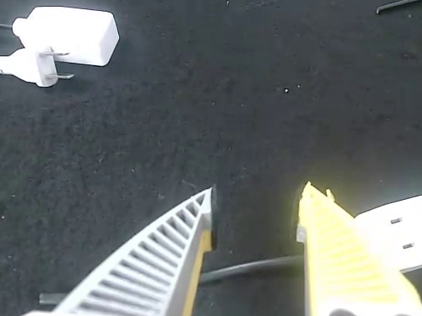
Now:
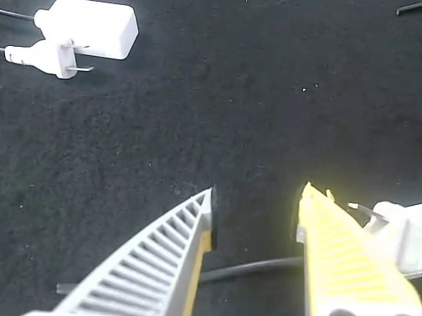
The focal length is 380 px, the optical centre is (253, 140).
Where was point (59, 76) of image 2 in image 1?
[39, 84]
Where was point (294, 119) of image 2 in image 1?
[277, 121]
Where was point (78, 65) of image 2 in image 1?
[58, 73]
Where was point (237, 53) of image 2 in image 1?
[219, 56]
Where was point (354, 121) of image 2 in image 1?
[337, 120]
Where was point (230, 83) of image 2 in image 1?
[213, 86]
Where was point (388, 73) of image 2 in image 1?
[369, 72]
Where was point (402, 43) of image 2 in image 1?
[382, 41]
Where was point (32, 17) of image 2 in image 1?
[10, 25]
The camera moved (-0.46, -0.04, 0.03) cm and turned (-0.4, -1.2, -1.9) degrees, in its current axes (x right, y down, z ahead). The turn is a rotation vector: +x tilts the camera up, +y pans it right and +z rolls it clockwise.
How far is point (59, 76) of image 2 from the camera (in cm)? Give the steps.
Match in image 1: (39, 84)
Lens distortion: small
Corrected for the turn = (39, 84) rotated by (0.4, 1.2, 1.9) degrees = (51, 75)
Parallax in x = 51 - 59 = -8 px, too small to triangulate
Estimated depth ≈ 21.8 cm
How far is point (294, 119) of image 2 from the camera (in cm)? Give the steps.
Match in image 1: (277, 121)
Lens distortion: small
Corrected for the turn = (277, 121) rotated by (0.4, 1.2, 1.9) degrees = (286, 119)
Parallax in x = 286 - 294 = -8 px, too small to triangulate
Estimated depth ≈ 21.8 cm
